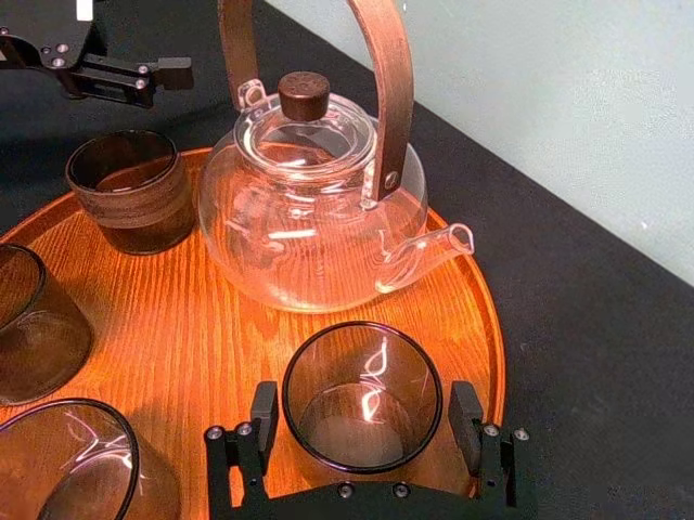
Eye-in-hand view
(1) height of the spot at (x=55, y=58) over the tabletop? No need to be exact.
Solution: Its height is 0.12 metres.
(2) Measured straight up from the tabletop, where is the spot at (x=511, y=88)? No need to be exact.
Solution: Its height is 0.06 metres.
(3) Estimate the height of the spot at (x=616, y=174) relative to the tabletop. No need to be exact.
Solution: Its height is 0.04 metres.
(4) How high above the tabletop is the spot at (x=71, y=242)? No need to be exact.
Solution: It's 0.00 metres up.
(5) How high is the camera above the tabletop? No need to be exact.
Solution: The camera is at 0.23 metres.
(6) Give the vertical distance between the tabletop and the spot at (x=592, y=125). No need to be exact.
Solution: It's 0.06 metres up.
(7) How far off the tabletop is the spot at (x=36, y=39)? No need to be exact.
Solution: It's 0.13 metres up.
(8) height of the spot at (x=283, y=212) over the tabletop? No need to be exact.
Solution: It's 0.08 metres up.
